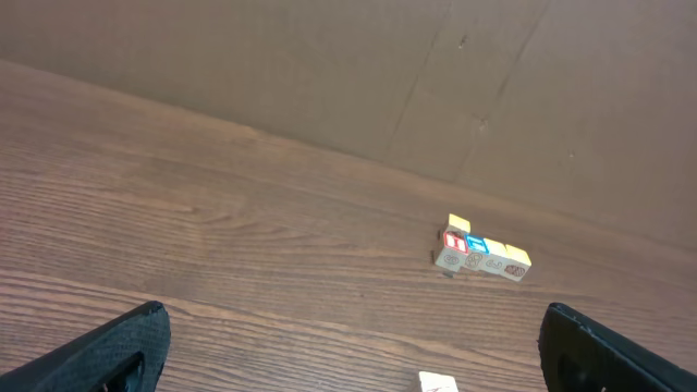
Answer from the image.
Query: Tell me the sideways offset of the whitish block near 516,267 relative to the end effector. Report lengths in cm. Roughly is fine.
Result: 21 cm right.
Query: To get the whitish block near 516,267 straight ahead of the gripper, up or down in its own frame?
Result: Down.
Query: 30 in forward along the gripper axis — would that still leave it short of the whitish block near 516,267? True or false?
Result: False.
